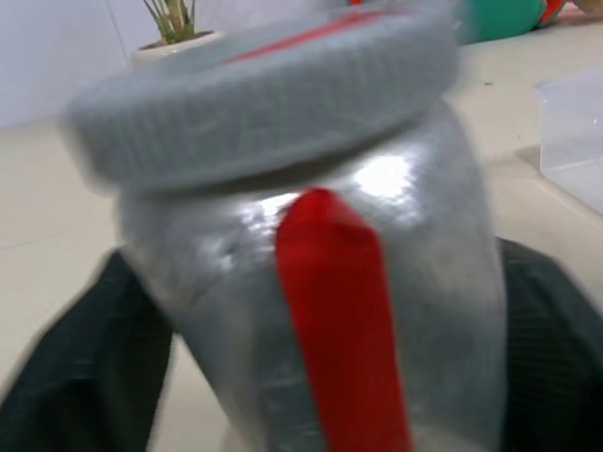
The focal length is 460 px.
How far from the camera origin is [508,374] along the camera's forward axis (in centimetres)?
7.0

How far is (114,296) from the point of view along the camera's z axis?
69 mm

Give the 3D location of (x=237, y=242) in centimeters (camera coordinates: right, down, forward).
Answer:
(-0.8, 0.2, 5.7)

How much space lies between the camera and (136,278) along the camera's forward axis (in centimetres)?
7.3

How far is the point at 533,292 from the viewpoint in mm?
69

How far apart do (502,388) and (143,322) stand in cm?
5.5

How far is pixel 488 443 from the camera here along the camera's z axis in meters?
0.07

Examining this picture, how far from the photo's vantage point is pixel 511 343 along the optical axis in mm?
70

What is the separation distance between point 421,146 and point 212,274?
3.2cm

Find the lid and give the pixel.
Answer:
[265,94]

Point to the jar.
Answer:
(313, 282)

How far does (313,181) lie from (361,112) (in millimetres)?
11

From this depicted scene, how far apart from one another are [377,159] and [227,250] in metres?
0.02

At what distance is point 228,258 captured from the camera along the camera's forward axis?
0.06 metres

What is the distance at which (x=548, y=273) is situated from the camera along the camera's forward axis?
71mm

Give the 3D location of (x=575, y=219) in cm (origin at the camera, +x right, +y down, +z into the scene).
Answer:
(13.7, -0.4, 23.0)
